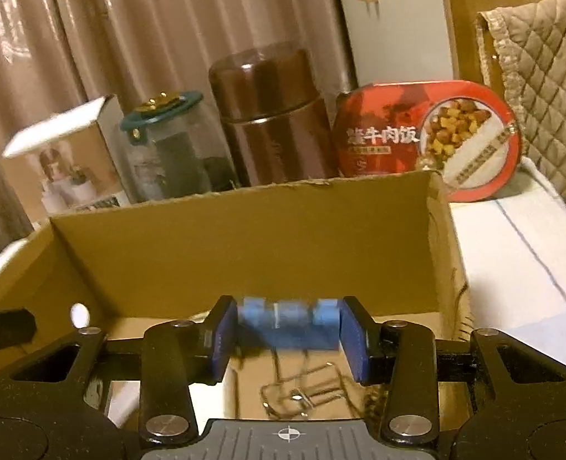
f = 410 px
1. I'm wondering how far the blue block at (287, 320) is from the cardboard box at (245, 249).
About 19.3 centimeters
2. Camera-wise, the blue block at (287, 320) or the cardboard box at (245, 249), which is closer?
The blue block
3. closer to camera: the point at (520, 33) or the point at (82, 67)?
The point at (520, 33)
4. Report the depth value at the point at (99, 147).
About 41.6 centimeters
